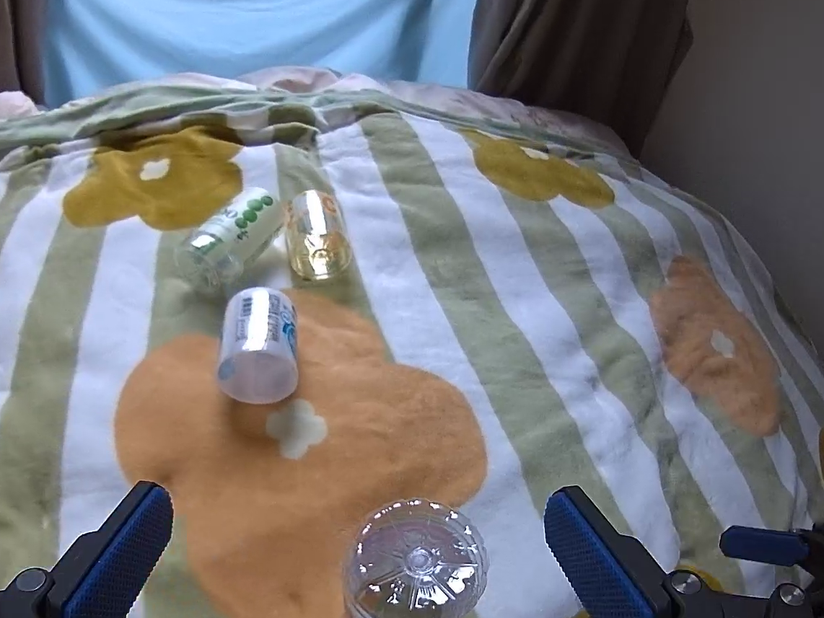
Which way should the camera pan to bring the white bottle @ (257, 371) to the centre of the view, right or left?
Left.

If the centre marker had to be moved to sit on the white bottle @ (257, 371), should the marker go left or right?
Left.

